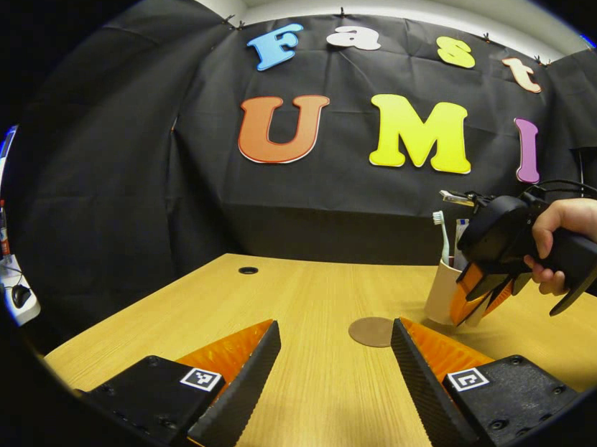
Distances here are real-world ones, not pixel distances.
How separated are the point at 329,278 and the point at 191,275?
1.074 ft

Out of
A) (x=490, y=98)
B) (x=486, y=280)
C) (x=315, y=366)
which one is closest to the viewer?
(x=486, y=280)

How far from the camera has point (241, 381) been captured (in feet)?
0.25

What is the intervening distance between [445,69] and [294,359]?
1.08 metres

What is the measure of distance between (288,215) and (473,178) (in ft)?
1.95

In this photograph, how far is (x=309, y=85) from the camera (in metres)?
0.64

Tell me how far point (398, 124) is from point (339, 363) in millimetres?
705

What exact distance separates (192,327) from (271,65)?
0.90 meters

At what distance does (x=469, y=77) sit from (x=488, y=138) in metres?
0.33

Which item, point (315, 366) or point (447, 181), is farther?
point (447, 181)

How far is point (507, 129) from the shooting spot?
0.49 m

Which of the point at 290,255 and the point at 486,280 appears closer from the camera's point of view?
the point at 486,280

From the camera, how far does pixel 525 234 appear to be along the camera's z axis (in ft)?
0.46

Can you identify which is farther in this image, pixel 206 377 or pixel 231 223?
pixel 231 223

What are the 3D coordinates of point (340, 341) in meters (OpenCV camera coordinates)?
(0.051, 0.181, 0.269)

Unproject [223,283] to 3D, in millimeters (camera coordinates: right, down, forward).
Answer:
(-164, 141, 460)

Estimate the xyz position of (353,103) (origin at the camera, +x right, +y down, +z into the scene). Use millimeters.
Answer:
(155, -432, 619)

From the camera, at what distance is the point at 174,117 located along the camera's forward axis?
1.988ft

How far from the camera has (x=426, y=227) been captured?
0.60 meters

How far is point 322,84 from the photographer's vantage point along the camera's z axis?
0.63 meters

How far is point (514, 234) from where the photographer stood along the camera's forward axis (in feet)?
0.47

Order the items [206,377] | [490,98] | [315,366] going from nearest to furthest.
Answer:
[206,377], [315,366], [490,98]

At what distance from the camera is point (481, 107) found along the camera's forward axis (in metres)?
0.52
